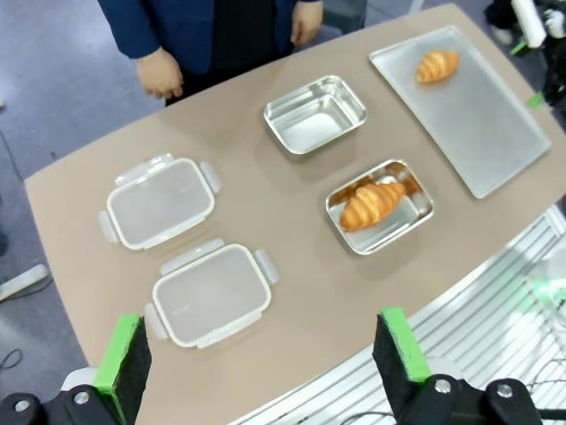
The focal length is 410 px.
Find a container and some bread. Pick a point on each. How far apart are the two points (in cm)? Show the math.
Container: pixel (211, 292), depth ≈ 69.5 cm
Bread: pixel (374, 202), depth ≈ 71.4 cm
Difference across the image ≈ 32.7 cm
Depth difference = 71.4 − 69.5 = 1.9 cm
Total distance = √(difference across the image² + depth difference²) = √(32.7² + 1.9²) = 32.8 cm
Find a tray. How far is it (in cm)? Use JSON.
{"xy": [485, 130], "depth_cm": 83.6}
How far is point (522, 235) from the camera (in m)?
0.897
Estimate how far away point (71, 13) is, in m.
2.087
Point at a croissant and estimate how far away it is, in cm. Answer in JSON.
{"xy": [437, 66], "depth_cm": 84.1}
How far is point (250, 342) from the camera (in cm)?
66.8
